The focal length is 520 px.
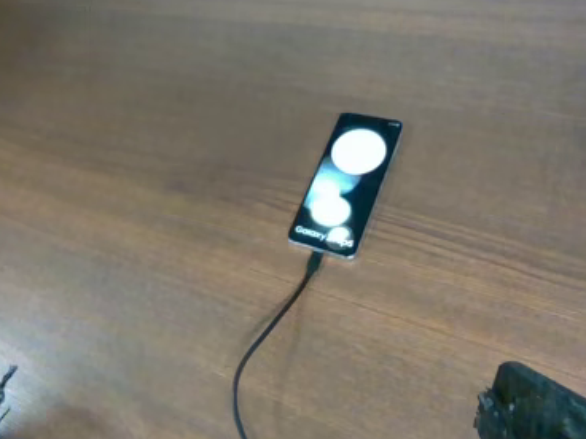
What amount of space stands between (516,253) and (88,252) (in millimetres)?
438

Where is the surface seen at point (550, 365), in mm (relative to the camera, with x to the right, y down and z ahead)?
(202, 115, 432)

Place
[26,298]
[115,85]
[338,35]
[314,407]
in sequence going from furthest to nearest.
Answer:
[115,85] → [338,35] → [26,298] → [314,407]

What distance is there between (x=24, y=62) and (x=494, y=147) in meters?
0.688

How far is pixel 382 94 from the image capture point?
0.595 meters

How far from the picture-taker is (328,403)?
0.448m

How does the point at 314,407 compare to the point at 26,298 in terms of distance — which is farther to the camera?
the point at 26,298

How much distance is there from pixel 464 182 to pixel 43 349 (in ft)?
1.506

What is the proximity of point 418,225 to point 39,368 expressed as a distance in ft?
1.331

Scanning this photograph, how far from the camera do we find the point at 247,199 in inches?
22.13

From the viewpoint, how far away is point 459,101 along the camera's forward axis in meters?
0.570

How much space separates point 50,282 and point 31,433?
0.515 ft

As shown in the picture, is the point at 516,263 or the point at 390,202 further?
the point at 390,202

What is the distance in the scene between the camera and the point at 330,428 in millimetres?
439

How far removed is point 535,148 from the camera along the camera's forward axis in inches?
20.69

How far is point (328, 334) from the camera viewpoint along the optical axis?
475 millimetres

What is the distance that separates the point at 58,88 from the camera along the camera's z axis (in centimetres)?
72.0

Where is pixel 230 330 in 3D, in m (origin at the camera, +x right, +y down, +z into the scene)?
(-0.061, 0.105, 0.494)

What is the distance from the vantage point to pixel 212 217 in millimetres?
559

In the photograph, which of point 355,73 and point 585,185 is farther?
point 355,73

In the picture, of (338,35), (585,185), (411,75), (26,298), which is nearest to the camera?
(585,185)

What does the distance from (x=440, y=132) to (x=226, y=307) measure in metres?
0.286

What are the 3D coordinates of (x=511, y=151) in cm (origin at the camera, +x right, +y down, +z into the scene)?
(21.6, -6.8, 52.9)
